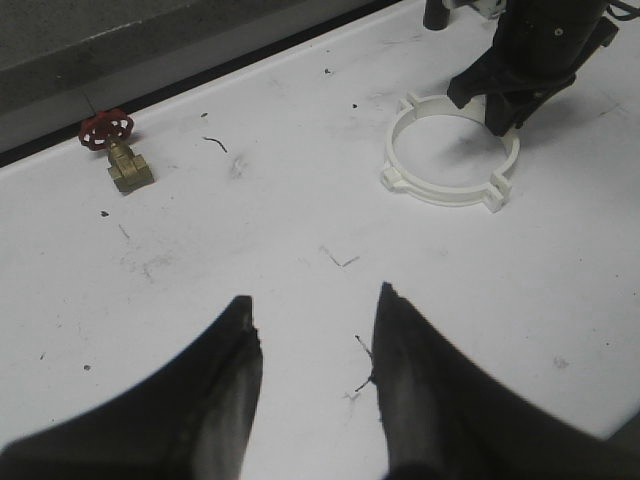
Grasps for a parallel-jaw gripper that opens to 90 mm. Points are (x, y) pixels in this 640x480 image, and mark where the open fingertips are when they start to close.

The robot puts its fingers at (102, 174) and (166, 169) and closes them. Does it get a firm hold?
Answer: Yes

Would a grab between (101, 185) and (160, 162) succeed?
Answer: Yes

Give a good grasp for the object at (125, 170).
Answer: [[104, 195], [147, 152]]

